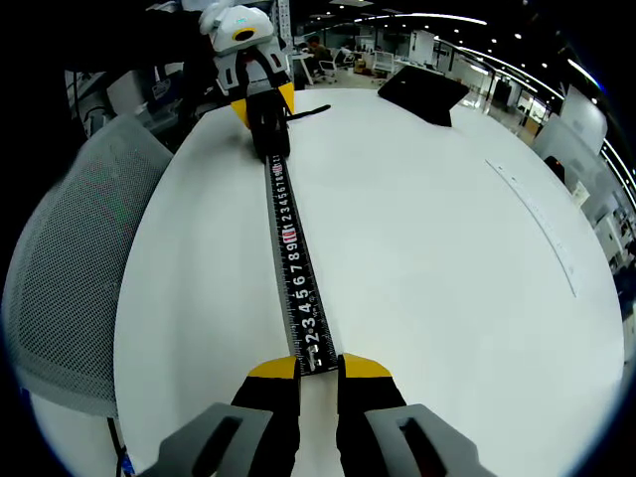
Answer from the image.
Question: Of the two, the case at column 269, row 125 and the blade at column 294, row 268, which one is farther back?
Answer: the case

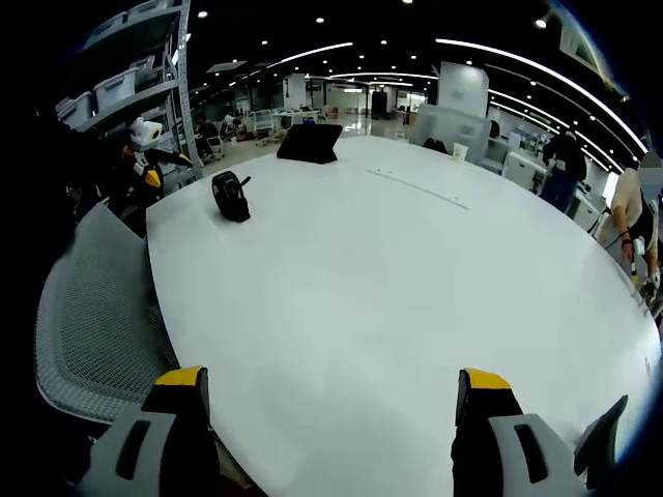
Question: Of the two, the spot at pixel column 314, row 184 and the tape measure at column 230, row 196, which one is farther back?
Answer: the spot at pixel column 314, row 184

